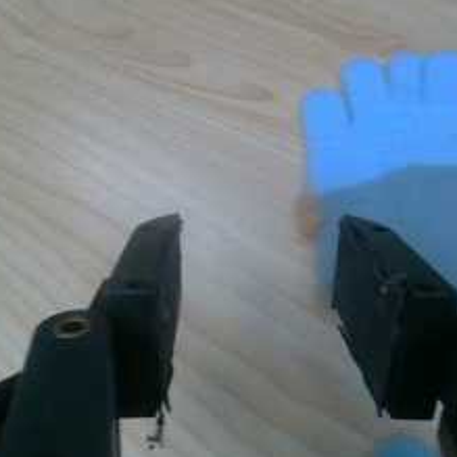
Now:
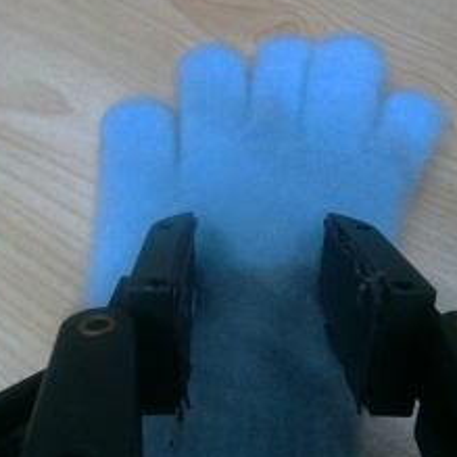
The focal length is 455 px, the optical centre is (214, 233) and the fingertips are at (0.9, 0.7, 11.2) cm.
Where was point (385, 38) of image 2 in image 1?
out of view
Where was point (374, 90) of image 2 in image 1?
out of view
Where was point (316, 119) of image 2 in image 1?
[432, 96]
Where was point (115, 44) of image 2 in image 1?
[296, 62]
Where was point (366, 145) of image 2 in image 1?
out of view
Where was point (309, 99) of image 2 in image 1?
[426, 85]
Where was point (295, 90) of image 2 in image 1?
[416, 81]
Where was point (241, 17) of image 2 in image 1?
[370, 43]
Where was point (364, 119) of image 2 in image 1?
out of view
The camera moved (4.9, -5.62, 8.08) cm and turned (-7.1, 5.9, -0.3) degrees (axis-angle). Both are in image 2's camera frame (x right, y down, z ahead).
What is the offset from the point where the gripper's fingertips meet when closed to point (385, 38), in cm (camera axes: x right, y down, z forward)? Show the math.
Same point in image 1: out of view, so can't triangulate
Estimated depth ≈ 14.2 cm
Right of the camera = (x − centre x) × depth / focal length = (385 − 214) × 14.2 / 455 = 5.3 cm
Down from the camera = (y − centre y) × depth / focal length = (38 − 233) × 14.2 / 455 = -6.1 cm
Offset = (right, down, depth) − fingertips = (5.3, -6.1, 14.2) − (0.9, 0.7, 11.2) = (4.4, -6.8, 3.0) cm
Would closing now pinch that exact spot? no
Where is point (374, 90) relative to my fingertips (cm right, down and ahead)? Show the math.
Same point in image 1: out of view, so can't triangulate
Estimated depth ≈ 12.1 cm
Right of the camera = (x − centre x) × depth / focal length = (374 − 214) × 12.1 / 455 = 4.3 cm
Down from the camera = (y − centre y) × depth / focal length = (90 − 233) × 12.1 / 455 = -3.8 cm
Offset = (right, down, depth) − fingertips = (4.3, -3.8, 12.1) − (0.9, 0.7, 11.2) = (3.4, -4.5, 0.9) cm
Would closing now pinch that exact spot? no
